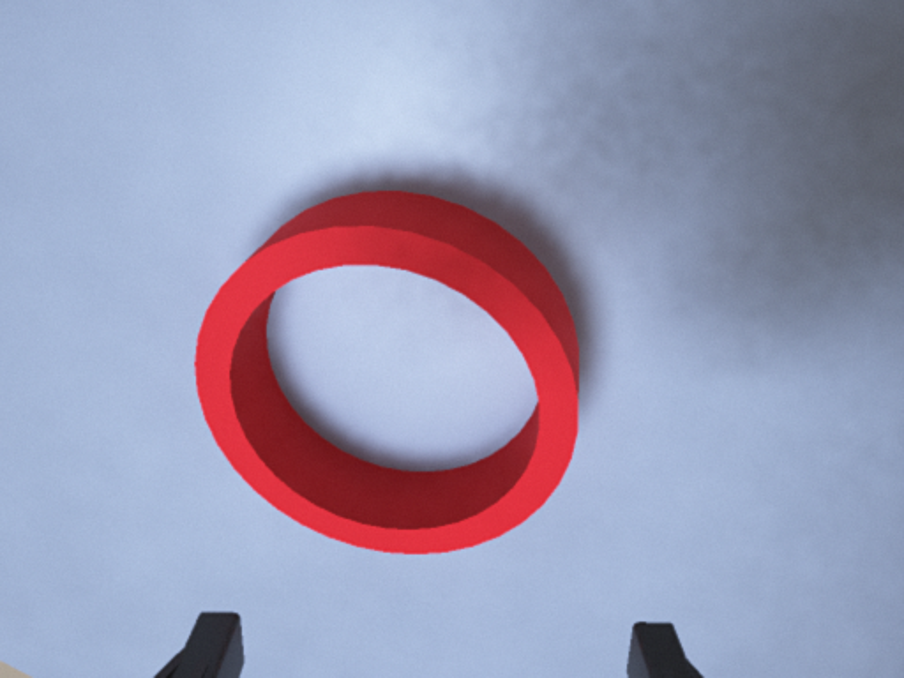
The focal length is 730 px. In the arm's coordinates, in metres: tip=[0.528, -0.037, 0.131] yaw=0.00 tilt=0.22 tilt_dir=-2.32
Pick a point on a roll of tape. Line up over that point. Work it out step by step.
Roll of tape: pixel (341, 477)
Where the gripper would land: (492, 374)
Error right in the image ≈ -0.040 m
Error up in the image ≈ -0.033 m
Image right, in the arm's axes = (cos(yaw), sin(yaw)) = (cos(0.00), sin(0.00)) = (1.000, 0.000)
Image up, in the arm's axes = (-sin(yaw), cos(yaw)) = (0.000, 1.000)
Move = error right × image right + error up × image up = -0.040 × (1.000, 0.000) + (-0.033) × (0.000, 1.000) = (-0.040, -0.033) m
Goal = tip + move = (0.528, -0.037) + (-0.040, -0.033) = (0.488, -0.070) m
Length of the move = √((-0.040)² + (-0.033)²) = 0.052 m
Lined up to begin with (within 0.02 m)? 0.052 ≥ 0.02, so no
